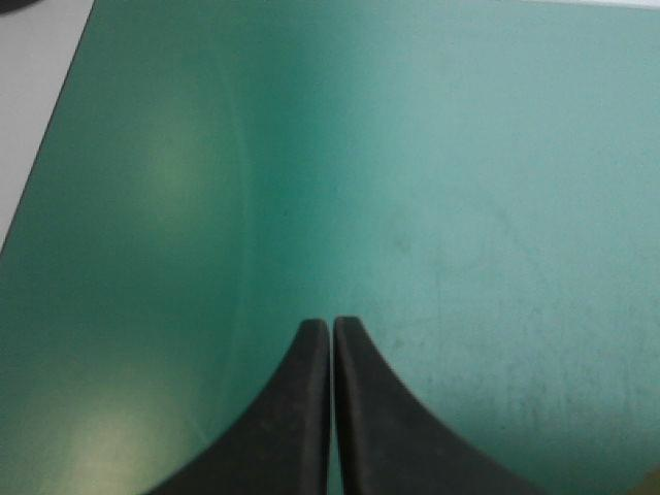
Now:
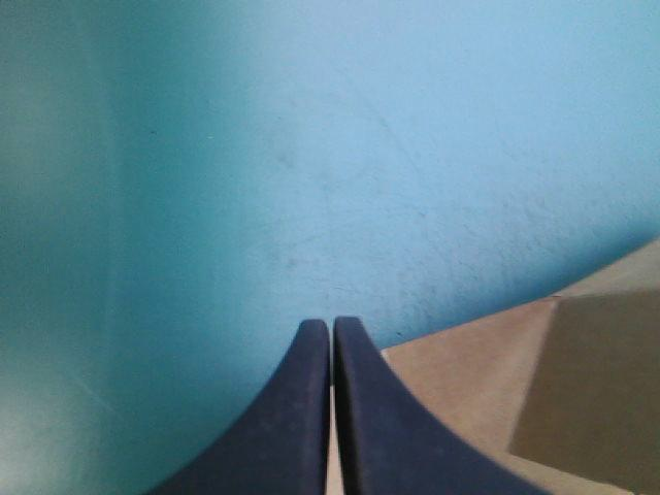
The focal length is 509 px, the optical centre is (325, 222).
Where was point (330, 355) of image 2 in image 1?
on the gripper
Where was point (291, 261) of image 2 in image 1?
[398, 342]
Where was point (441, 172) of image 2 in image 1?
[560, 268]
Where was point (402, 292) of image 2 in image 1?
[510, 388]
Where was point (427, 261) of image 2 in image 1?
[539, 359]
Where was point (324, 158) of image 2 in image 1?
[438, 245]
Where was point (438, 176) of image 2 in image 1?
[556, 272]
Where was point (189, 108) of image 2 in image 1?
[319, 193]
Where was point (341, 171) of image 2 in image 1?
[454, 259]
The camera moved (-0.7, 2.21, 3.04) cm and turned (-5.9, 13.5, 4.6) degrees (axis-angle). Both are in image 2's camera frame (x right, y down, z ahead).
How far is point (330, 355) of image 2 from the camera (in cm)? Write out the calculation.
Match in image 1: it moves with the camera, so can't triangulate
Depth by eye ≈ 10.1 cm
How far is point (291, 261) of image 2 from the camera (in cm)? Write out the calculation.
Match in image 1: (398, 342)
Lens distortion: small
Corrected for the turn = (398, 342) rotated by (5.9, -13.5, -4.6) degrees = (284, 286)
Disparity in y = 286 - 261 = 25 px
Pixels from centre = 286 - 222 = 64 px
Depth = (focal length · move down - pixels from centre · move ahead) / disparity = (509 · 2.21 - 64 · 3.04) / 25 = (1124.89 - 194.56) / 25 = 930.33 / 25 = 37.2 cm
